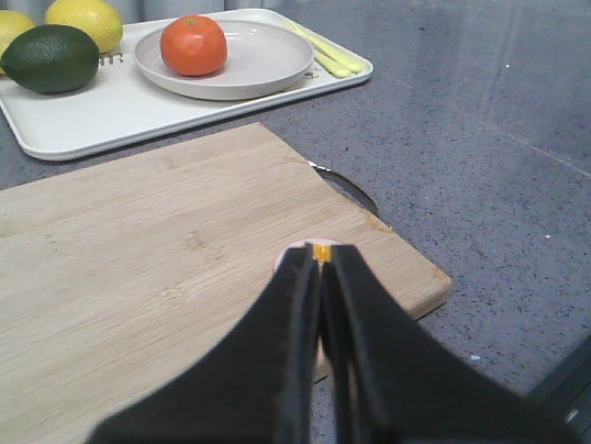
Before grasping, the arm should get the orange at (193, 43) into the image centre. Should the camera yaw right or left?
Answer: left
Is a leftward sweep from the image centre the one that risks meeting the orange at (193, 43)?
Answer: yes
